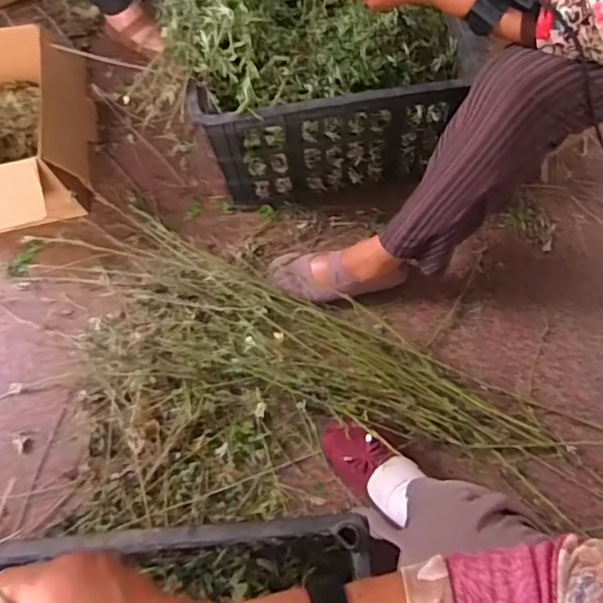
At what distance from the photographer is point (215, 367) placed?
0.911 metres

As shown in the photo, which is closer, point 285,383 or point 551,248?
point 285,383

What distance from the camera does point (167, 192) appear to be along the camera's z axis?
3.495ft

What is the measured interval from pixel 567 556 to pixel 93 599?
25.4 centimetres

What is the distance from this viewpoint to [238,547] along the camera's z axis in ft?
2.403

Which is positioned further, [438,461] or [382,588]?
[438,461]

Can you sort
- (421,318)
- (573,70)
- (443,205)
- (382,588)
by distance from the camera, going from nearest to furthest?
(382,588)
(573,70)
(443,205)
(421,318)

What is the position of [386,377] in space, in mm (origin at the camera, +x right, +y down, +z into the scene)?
(140, 117, 879)

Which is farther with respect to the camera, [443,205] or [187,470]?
[187,470]

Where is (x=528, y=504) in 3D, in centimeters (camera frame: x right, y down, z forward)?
(34.2, 30.0, 81.4)

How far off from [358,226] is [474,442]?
43.0cm

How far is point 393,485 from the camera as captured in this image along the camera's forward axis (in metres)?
0.775

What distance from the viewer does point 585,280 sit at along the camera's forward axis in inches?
37.13

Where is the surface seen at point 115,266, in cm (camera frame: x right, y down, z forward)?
(-31.9, -6.9, 102.2)

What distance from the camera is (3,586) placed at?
32.0cm

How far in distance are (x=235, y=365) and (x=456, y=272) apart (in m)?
0.406

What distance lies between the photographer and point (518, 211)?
39.18 inches

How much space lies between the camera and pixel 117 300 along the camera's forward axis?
0.976 m

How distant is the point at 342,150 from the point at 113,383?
20.77 inches

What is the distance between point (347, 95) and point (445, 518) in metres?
0.631

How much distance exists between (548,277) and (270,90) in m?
0.578

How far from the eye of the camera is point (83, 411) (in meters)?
0.927

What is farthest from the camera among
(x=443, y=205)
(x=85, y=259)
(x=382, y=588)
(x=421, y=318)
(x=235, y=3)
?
(x=85, y=259)
